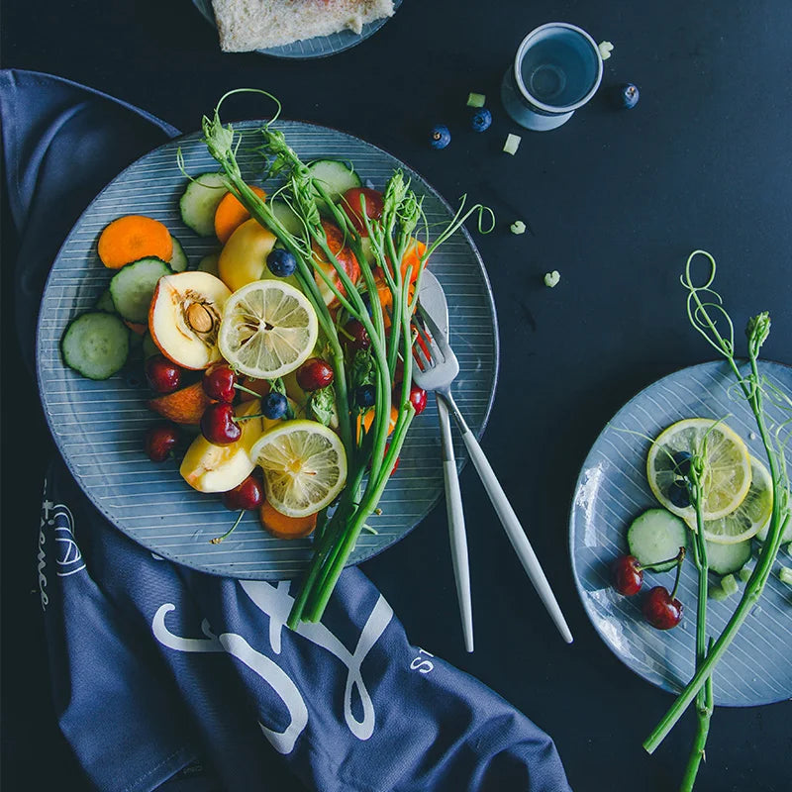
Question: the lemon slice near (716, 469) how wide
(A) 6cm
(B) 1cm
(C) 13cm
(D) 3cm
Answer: A

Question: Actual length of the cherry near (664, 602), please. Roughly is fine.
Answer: 5cm

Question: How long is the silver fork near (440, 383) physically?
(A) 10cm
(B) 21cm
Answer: B

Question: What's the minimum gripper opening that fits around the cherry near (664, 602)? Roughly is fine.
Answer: 2cm

